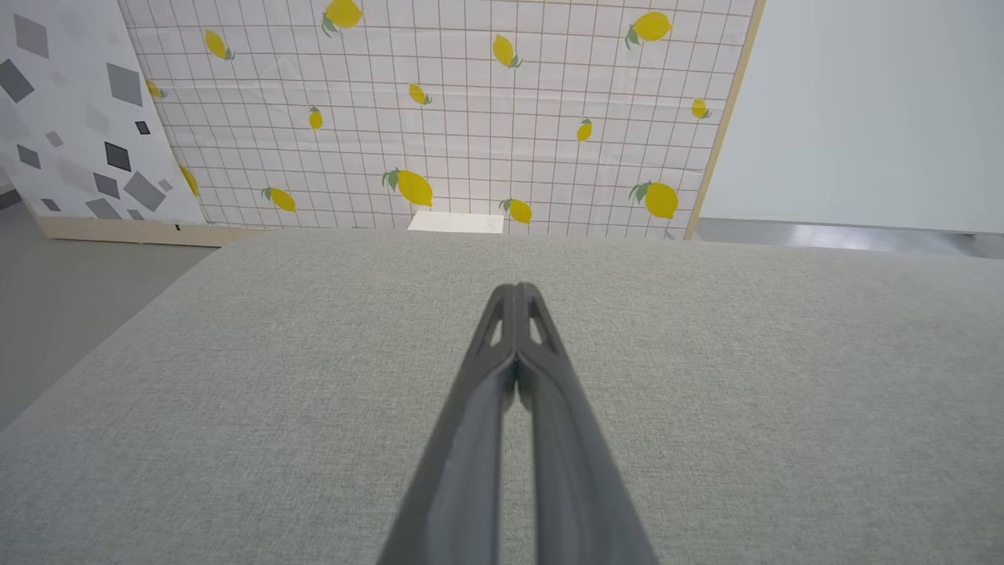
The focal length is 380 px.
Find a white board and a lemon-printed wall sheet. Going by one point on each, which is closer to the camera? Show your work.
White board: at (863, 146), depth ≈ 98.0 cm
Lemon-printed wall sheet: at (361, 112), depth ≈ 82.2 cm
Compare the depths: 82.2 < 98.0
Closer to the camera: lemon-printed wall sheet
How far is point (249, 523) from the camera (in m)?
0.180
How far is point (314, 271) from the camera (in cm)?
35.9
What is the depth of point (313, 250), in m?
0.396
